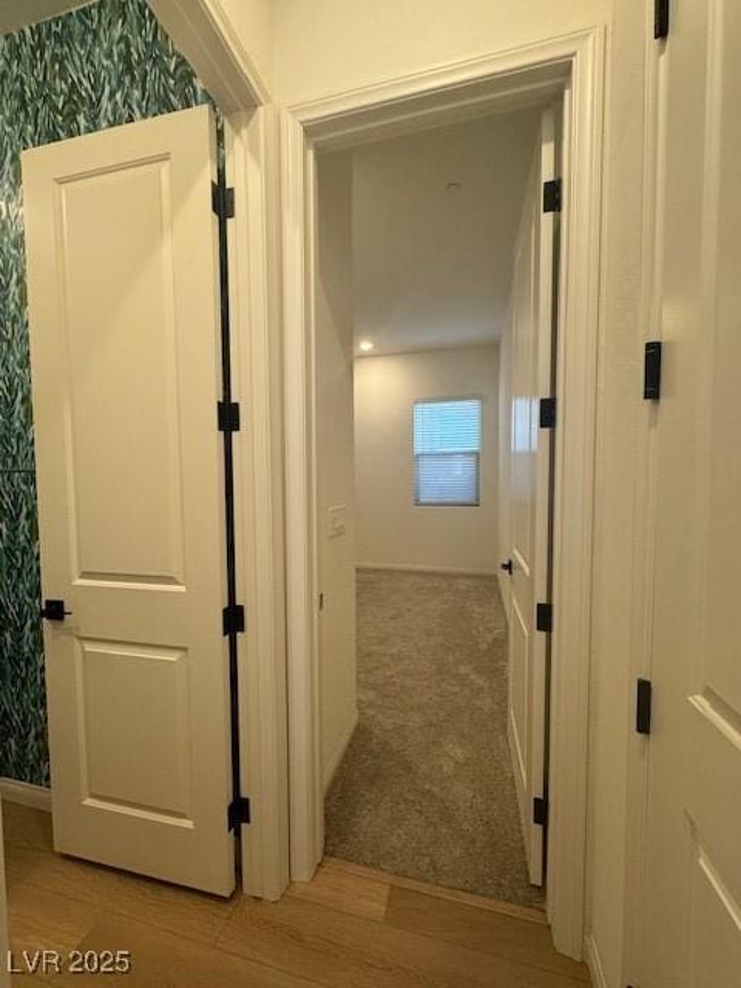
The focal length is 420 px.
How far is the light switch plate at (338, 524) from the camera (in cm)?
199.3
